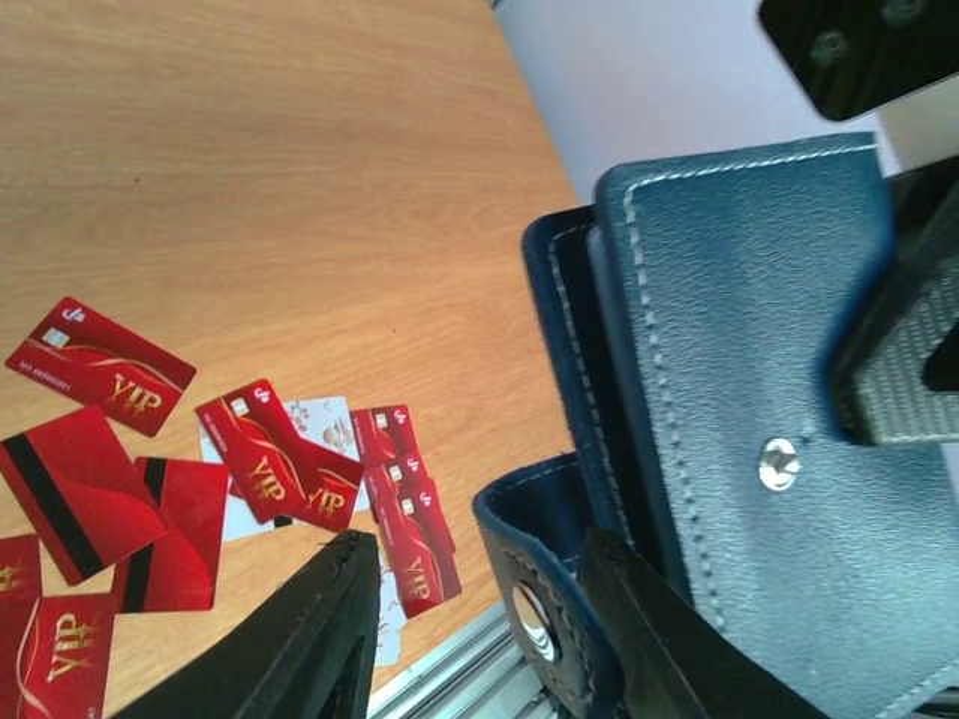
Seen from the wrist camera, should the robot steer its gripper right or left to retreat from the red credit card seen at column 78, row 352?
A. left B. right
B
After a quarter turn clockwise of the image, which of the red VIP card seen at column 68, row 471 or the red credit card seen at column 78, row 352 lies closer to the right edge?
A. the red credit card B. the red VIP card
A
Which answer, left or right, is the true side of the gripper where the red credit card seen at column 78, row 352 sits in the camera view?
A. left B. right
A
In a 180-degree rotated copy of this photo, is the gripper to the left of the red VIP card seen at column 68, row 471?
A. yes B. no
A
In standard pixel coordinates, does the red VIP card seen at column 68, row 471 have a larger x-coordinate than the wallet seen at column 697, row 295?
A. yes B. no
B
